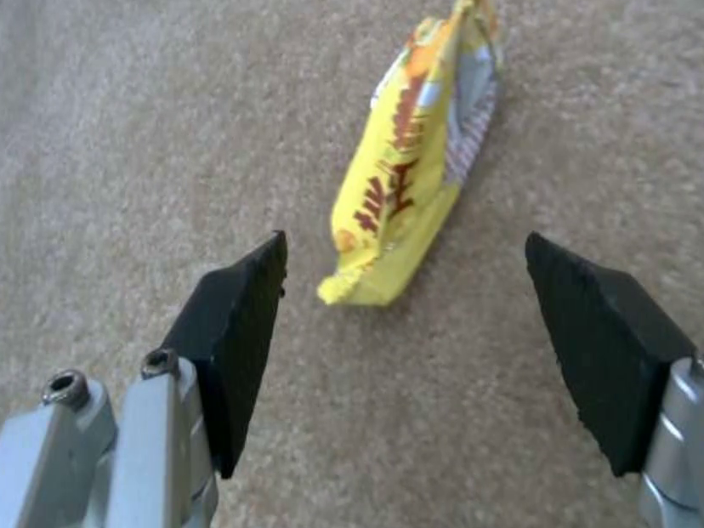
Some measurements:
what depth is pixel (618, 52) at 15.6 centimeters
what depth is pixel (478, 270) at 15.9 centimeters
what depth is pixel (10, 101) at 48.3 centimeters
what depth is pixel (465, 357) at 15.2 centimeters
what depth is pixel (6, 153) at 44.2 centimeters
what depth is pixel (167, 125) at 30.4 centimeters
